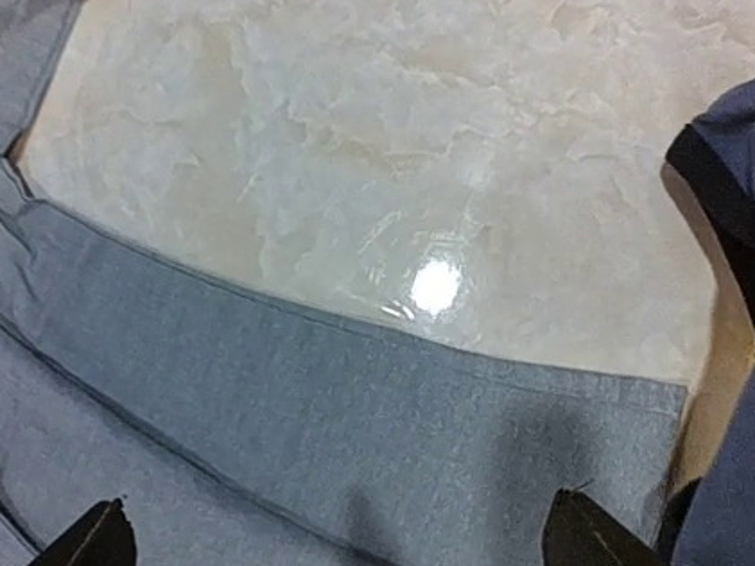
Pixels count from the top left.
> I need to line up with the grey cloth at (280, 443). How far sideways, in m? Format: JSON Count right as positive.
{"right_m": -0.023}
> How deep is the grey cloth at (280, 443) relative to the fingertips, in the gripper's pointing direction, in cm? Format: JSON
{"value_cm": 12.3}
